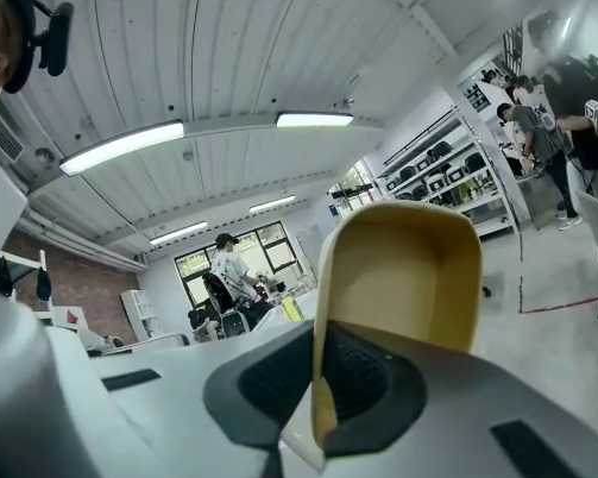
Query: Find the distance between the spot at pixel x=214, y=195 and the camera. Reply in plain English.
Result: From the look of it, the spot at pixel x=214, y=195 is 348 centimetres from the camera.
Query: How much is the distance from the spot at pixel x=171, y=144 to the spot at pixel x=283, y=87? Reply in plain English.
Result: The segment joining the spot at pixel x=171, y=144 and the spot at pixel x=283, y=87 has a length of 153 centimetres.
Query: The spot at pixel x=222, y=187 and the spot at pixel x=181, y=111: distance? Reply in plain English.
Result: Measured in 3D, the distance from the spot at pixel x=222, y=187 to the spot at pixel x=181, y=111 is 189 centimetres.
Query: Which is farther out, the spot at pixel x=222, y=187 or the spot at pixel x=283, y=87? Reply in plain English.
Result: Comparing the spot at pixel x=222, y=187 with the spot at pixel x=283, y=87, the object at greater depth is the spot at pixel x=222, y=187.
